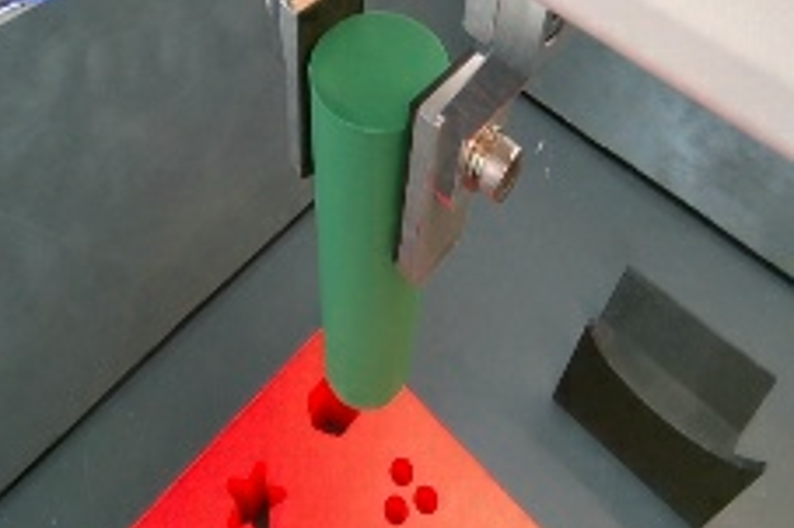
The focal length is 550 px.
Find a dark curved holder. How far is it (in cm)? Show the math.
Pixel: (669, 386)
Edges: (616, 454), (724, 340)
Size in pixels = √((724 - 616)² + (454 - 340)²) = 157 px
Physical size ≈ 12.0 cm
Distance from the camera = focal length × physical size / size in pixels = 550 × 12.0 / 157 = 42.0 cm
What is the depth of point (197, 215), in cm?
46.4
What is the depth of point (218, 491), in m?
0.34
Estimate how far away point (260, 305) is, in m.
0.47
